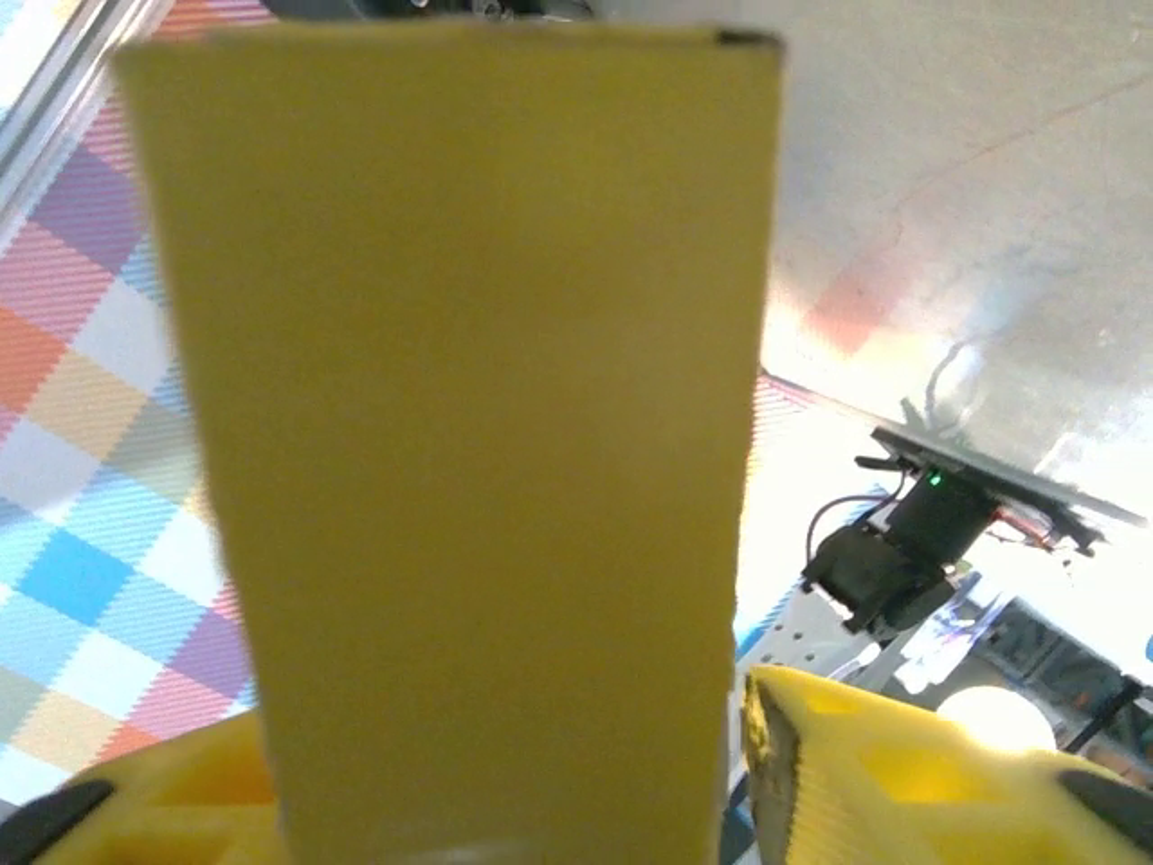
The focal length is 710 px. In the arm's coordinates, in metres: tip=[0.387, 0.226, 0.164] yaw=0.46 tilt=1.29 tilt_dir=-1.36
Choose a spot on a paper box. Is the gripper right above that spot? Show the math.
Paper box: pixel (469, 415)
Where the gripper would land: above the picture
Gap right in the picture ≈ -0.032 m
Gap up in the picture ≈ 0.036 m (measured in the arm's xy plane; from this camera angle, the point appears below the landing spot)
Picture right, in the arm's axes = (cos(yaw), sin(yaw)) = (cos(0.46), sin(0.46)) = (0.896, 0.444)
Picture up, in the arm's axes = (-sin(yaw), cos(yaw)) = (-0.444, 0.896)
Move = gap right · picture right + gap up · picture up = -0.032 · (0.896, 0.444) + 0.036 · (-0.444, 0.896) = (-0.045, 0.018) m
Target = tip + move = (0.387, 0.226) + (-0.045, 0.018) = (0.342, 0.244) m
Distance to move = √((-0.045)² + 0.018²) = 0.048 m
Lined up (within 0.02 m)? 0.048 ≥ 0.02, so no
